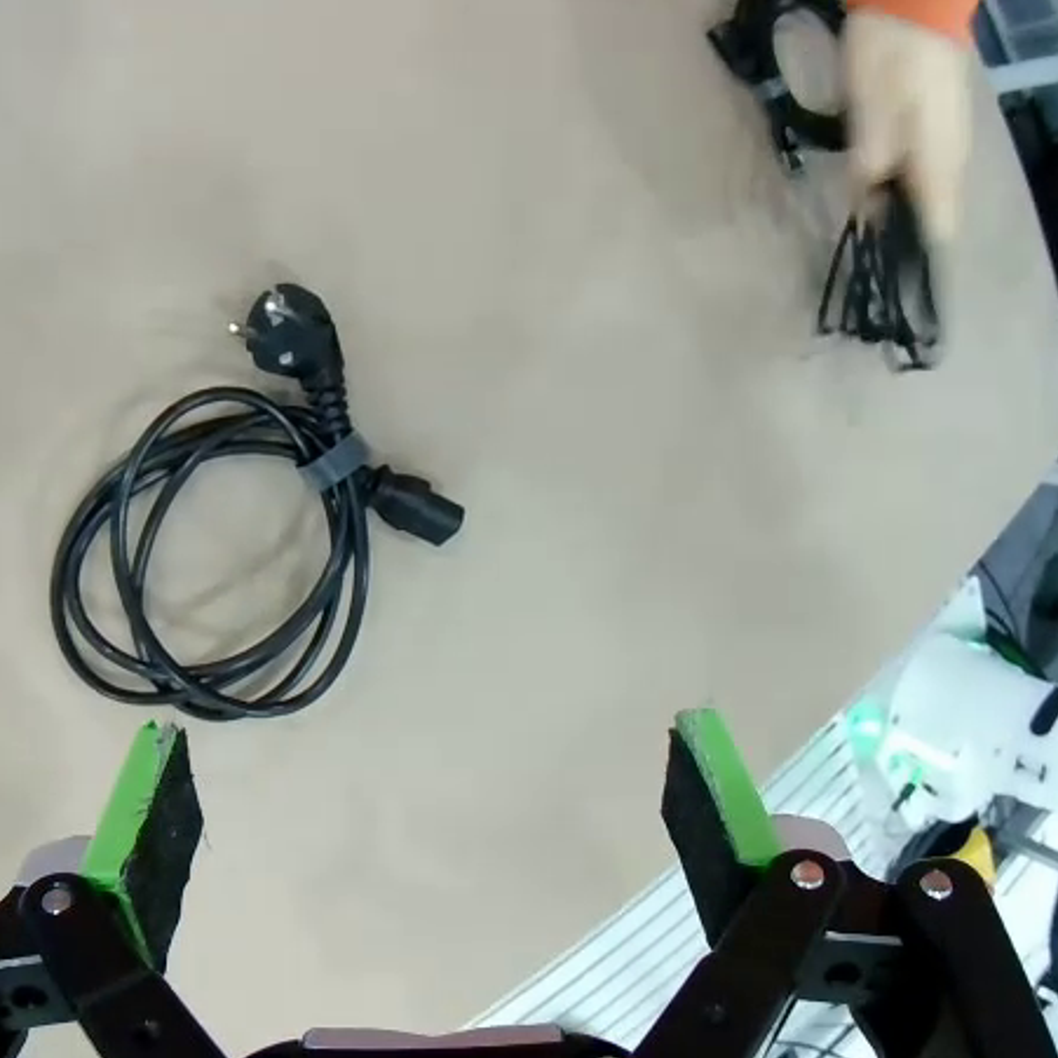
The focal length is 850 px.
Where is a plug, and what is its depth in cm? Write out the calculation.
Pixel: (289, 338)
Edges: (261, 296), (323, 376)
Span in pixels = √((323 − 261)² + (376 − 296)²) = 101 px
Physical span ≈ 4.0 cm
Depth = focal length × physical span / span in pixels = 850 × 4.0 / 101 = 33.7 cm
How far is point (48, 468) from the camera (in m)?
0.321
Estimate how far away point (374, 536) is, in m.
0.378
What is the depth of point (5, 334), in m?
0.308
